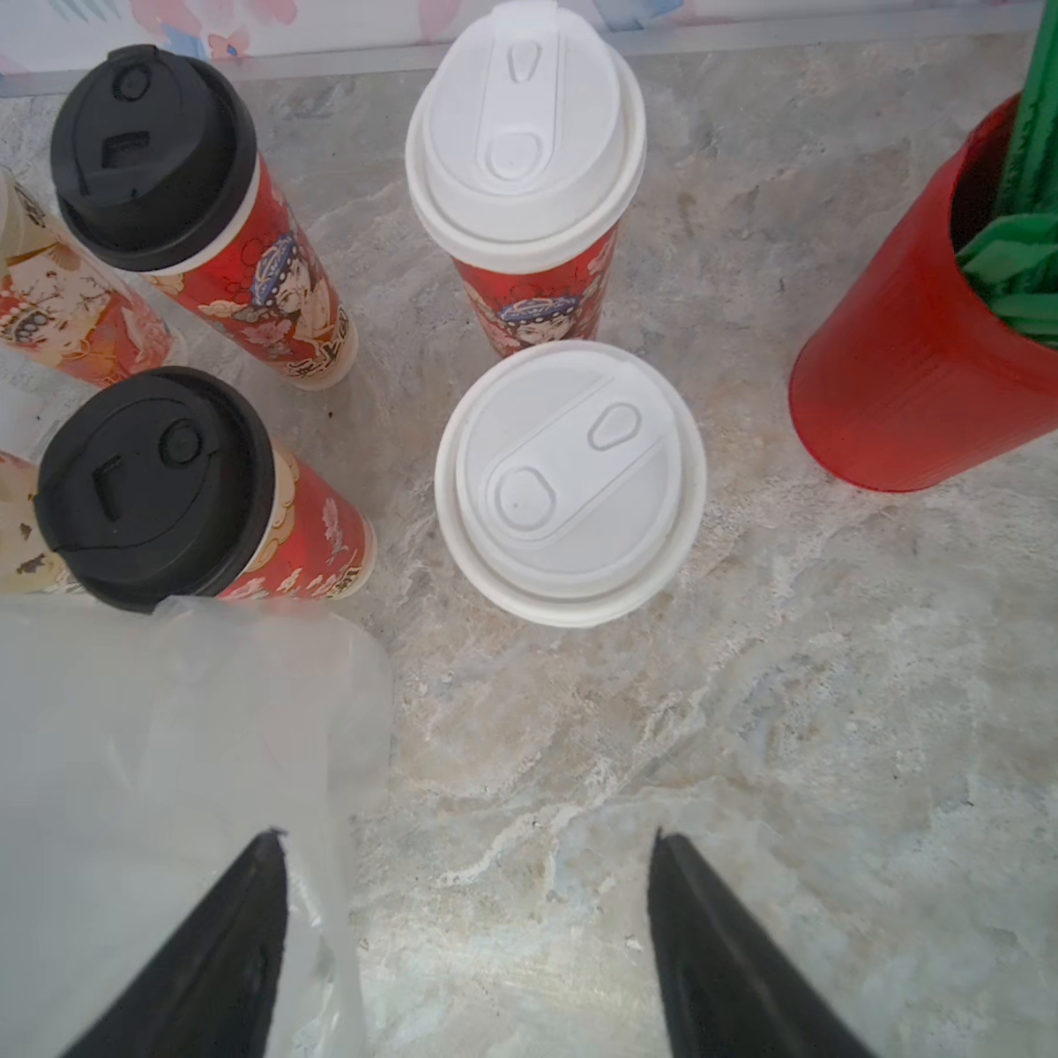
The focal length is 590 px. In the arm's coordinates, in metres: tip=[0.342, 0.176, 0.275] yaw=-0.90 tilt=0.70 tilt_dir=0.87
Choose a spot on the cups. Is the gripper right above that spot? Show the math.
Cups: pixel (573, 481)
Spot straight below the gripper: (556, 724)
Error right in the image ≈ 0.015 m
Error up in the image ≈ 0.083 m
Image right, in the arm's axes = (cos(yaw), sin(yaw)) = (cos(-0.90), sin(-0.90)) = (0.622, -0.783)
Image up, in the arm's axes = (-sin(yaw), cos(yaw)) = (0.783, 0.622)
Move = error right × image right + error up × image up = 0.015 × (0.622, -0.783) + 0.083 × (0.783, 0.622) = (0.074, 0.040) m
Goal = tip + move = (0.342, 0.176) + (0.074, 0.040) = (0.416, 0.216) m
Distance to move = √(0.074² + 0.040²) = 0.084 m
Lined up (within 0.02 m)? 0.084 ≥ 0.02, so no
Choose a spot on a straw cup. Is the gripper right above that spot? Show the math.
Straw cup: pixel (951, 367)
Spot straight below the gripper: (556, 724)
Error right in the image ≈ 0.157 m
Error up in the image ≈ 0.135 m
Image right, in the arm's axes = (cos(yaw), sin(yaw)) = (cos(-0.90), sin(-0.90)) = (0.622, -0.783)
Image up, in the arm's axes = (-sin(yaw), cos(yaw)) = (0.783, 0.622)
Move = error right × image right + error up × image up = 0.157 × (0.622, -0.783) + 0.135 × (0.783, 0.622) = (0.203, -0.039) m
Goal = tip + move = (0.342, 0.176) + (0.203, -0.039) = (0.545, 0.137) m
Distance to move = √(0.203² + (-0.039)²) = 0.207 m
Lined up (within 0.02 m)? 0.207 ≥ 0.02, so no
